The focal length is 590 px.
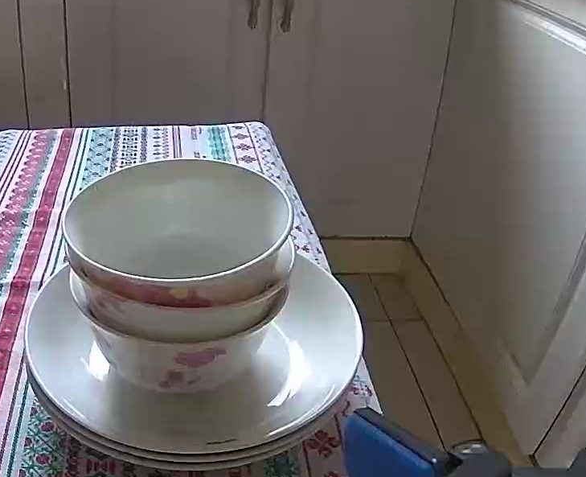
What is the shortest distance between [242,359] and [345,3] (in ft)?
3.160

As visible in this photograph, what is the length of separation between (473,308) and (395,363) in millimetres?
196

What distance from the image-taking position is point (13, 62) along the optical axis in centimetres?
102.6

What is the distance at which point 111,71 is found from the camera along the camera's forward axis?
108.6cm

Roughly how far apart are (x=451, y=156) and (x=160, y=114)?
23.67 inches

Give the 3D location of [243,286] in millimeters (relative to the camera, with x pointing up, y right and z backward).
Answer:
(-21, -21, -256)

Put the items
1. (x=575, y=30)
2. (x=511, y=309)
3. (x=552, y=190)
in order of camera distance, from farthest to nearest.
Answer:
(x=511, y=309), (x=552, y=190), (x=575, y=30)

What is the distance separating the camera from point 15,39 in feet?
3.298

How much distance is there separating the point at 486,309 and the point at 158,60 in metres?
0.773

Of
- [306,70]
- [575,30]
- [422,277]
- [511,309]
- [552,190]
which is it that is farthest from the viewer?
[422,277]

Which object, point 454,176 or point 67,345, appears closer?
point 67,345

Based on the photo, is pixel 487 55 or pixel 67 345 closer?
pixel 67 345

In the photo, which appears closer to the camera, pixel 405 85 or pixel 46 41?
pixel 46 41

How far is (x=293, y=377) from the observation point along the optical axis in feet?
1.066

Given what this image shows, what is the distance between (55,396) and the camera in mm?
275

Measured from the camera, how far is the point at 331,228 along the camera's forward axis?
138.6 cm

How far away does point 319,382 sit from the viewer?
30.4cm

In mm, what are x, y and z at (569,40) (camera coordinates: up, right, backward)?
(290, 425, -794)

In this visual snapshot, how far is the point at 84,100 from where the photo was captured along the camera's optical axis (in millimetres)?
1102

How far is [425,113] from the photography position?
1.256m

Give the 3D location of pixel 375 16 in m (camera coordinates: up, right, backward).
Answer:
(0.432, 0.178, -1.124)

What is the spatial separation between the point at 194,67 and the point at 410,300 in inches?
27.96

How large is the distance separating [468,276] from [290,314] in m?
0.865
